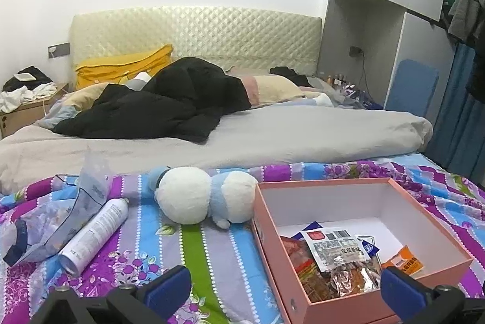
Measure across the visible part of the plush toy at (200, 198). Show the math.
Real size ≈ 11.5 cm
Edge pixels: (199, 222), (203, 170)
Size in pixels = √((203 − 199)² + (222 − 170)²) = 52 px
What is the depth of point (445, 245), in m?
0.529
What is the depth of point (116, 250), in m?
0.525
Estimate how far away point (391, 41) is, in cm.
189.8
